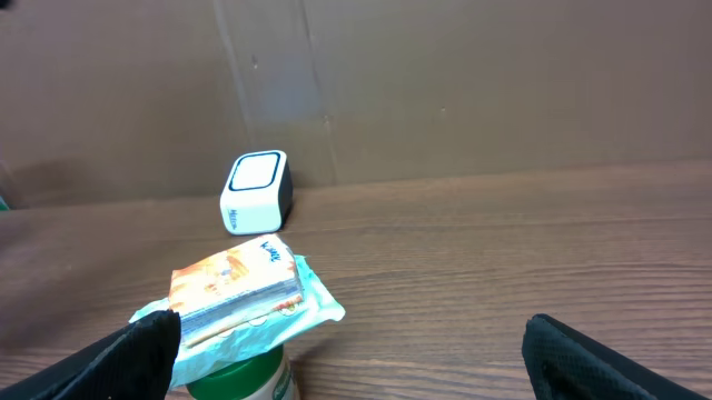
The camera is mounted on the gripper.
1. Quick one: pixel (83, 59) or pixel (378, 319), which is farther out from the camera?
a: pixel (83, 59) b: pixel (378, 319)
a
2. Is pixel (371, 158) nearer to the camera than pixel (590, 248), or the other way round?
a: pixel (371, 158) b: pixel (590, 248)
b
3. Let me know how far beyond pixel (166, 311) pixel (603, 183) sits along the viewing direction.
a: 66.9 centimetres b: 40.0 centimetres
b
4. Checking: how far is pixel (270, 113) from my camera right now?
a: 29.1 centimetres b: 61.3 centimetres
b
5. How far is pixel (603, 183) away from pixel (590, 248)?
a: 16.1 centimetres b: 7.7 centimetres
a
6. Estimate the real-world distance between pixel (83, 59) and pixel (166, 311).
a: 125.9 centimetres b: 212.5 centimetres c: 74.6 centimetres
c
